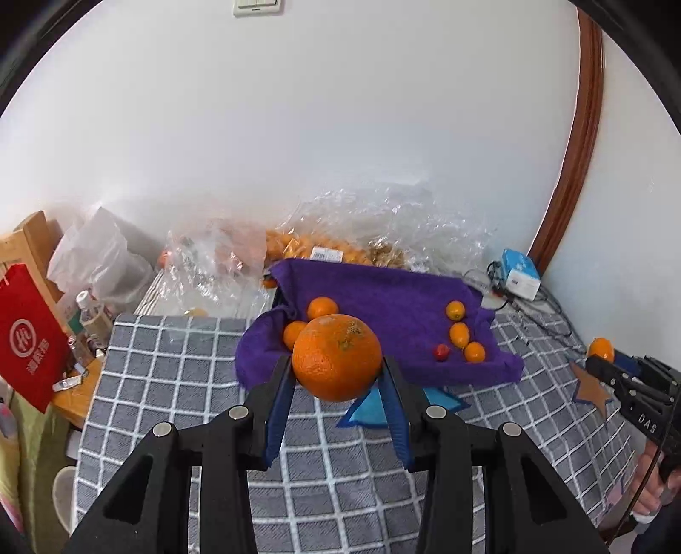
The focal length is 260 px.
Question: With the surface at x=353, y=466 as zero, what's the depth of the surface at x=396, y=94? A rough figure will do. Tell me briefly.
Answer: Roughly 162 millimetres farther from the camera.

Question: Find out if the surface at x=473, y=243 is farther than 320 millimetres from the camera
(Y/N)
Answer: Y

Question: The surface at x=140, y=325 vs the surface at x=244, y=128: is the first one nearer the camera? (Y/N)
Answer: Y

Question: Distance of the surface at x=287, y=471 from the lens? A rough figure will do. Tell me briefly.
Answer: Roughly 212 millimetres from the viewpoint.

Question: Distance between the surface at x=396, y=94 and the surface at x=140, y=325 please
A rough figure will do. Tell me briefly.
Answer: I'd say 589 millimetres.

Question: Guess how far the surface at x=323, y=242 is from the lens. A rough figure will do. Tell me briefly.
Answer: It's about 487 millimetres away.

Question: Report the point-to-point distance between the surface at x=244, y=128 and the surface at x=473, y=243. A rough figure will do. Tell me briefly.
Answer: Roughly 527 millimetres.

